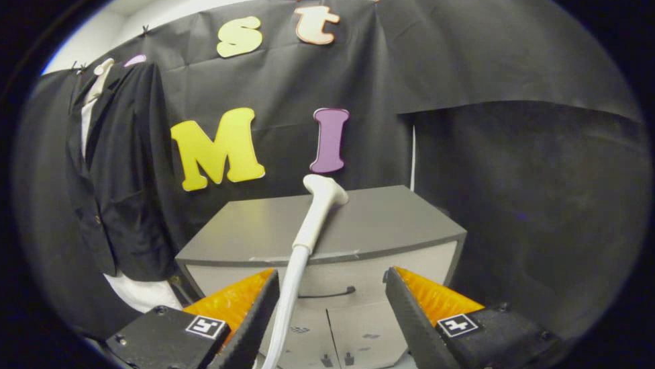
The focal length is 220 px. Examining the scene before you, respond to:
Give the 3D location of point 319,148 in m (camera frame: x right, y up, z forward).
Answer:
(-0.031, 0.166, 0.854)

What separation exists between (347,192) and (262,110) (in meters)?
0.497

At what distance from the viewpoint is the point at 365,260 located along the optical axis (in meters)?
0.314

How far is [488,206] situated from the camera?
0.459 meters

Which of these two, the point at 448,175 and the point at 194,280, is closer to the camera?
the point at 194,280

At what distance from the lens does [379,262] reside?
0.318 metres

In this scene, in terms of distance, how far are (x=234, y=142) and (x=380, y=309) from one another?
781mm

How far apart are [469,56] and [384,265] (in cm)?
57.2

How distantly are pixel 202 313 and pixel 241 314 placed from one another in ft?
0.070

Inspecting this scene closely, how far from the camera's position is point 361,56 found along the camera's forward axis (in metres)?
0.739

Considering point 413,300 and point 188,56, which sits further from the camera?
point 188,56

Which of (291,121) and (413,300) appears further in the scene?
(291,121)

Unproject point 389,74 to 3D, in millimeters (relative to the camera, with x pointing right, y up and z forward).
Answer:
(245, 507, 740)

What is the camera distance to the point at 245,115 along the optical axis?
2.475 feet

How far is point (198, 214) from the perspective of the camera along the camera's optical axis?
0.798 m

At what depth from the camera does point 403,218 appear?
15.68 inches

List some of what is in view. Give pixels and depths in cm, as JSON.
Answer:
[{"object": "cabinet", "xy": [396, 224], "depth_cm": 38.0}]

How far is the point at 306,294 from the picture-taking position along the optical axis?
332 mm
